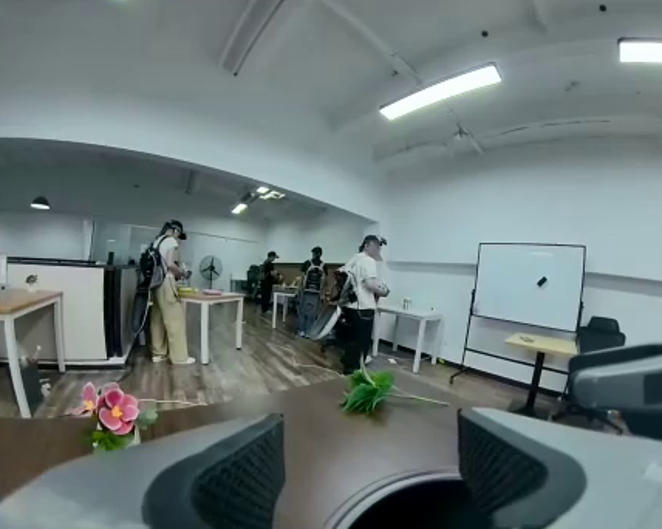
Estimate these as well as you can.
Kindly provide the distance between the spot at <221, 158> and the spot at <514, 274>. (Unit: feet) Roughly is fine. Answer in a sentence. The real-world distance between the spot at <221, 158> and the spot at <514, 274> is approximately 11 feet.
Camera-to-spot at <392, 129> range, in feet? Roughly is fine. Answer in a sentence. From the lens, the spot at <392, 129> is about 10 feet away.
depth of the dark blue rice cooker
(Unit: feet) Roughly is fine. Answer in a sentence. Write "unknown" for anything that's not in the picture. unknown
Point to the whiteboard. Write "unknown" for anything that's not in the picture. <532, 288>
